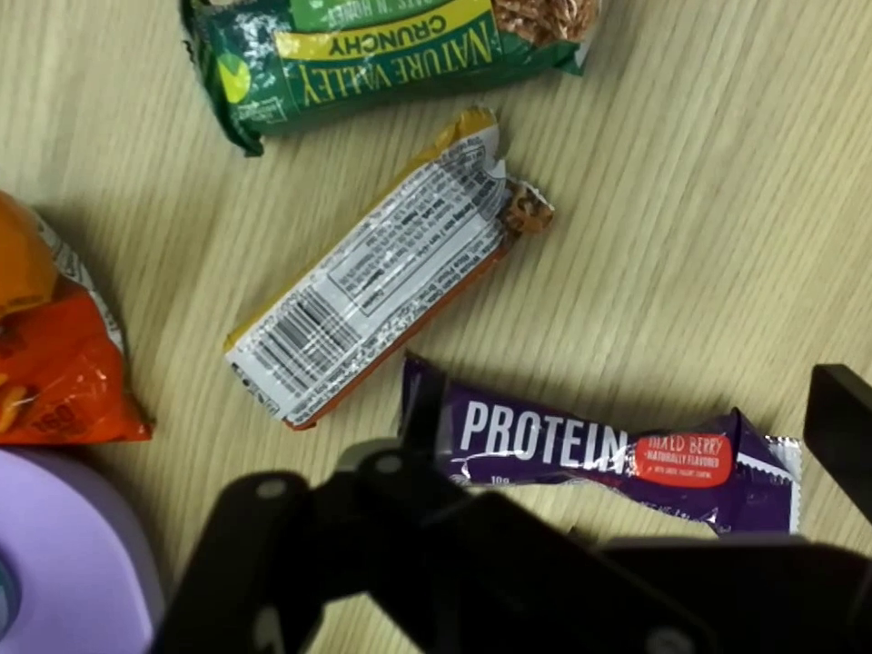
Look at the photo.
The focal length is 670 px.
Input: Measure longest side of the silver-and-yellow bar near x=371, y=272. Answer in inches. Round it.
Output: 5 in.
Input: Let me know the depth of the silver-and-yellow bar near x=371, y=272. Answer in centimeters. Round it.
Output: 21 cm.
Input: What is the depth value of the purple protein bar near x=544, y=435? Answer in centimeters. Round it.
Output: 22 cm.
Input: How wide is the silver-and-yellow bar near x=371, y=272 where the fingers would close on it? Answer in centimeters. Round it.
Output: 4 cm.
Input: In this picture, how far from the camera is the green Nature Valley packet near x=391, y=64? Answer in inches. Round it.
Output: 8 in.
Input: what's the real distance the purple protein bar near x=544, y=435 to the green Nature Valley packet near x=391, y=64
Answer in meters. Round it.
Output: 0.13 m.
